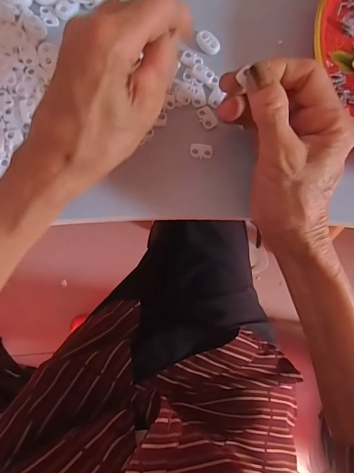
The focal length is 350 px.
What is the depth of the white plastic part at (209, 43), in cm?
29.6
